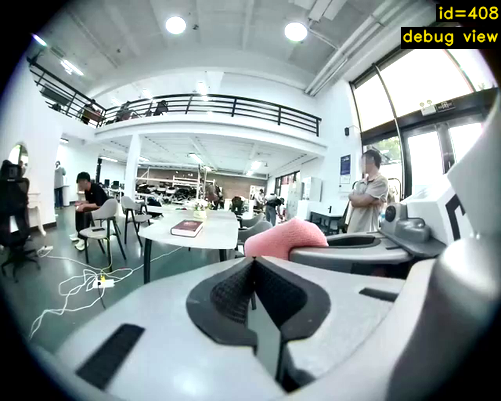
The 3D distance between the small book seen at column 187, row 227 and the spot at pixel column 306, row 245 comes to 0.78 metres.
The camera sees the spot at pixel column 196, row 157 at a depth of 4.40 metres.
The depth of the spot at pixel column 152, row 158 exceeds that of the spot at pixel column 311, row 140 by 1.52 metres.
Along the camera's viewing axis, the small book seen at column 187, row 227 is 0.72 metres out.
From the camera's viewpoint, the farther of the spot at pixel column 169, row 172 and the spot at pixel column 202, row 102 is the spot at pixel column 169, row 172.
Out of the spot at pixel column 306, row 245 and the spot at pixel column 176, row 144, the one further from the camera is the spot at pixel column 176, row 144.
